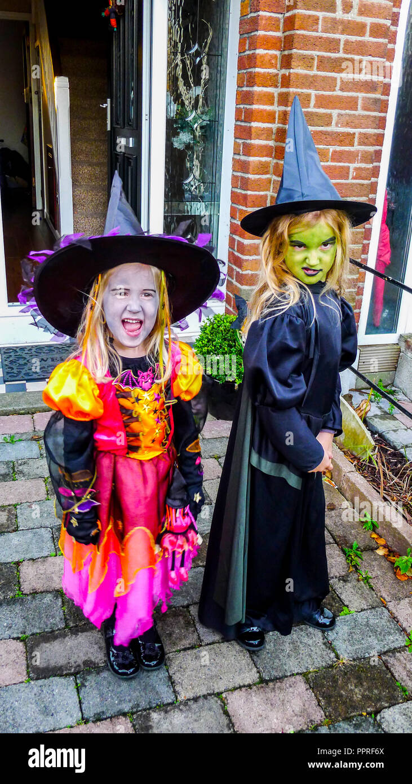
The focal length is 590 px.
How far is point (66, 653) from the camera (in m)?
2.213
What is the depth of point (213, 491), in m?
3.260
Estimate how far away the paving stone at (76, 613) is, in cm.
238.7
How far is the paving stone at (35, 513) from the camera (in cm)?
294.3
